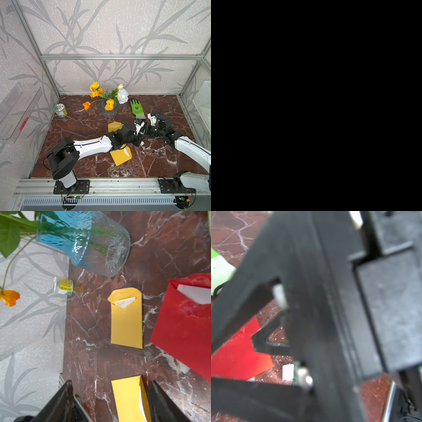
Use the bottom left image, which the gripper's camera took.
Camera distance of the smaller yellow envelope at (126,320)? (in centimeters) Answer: 29 cm.
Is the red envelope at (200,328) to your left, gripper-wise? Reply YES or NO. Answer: NO.
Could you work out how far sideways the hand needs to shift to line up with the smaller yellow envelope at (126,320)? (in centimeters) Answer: Right: 4 cm.
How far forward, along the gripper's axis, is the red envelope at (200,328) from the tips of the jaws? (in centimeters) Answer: 8 cm.
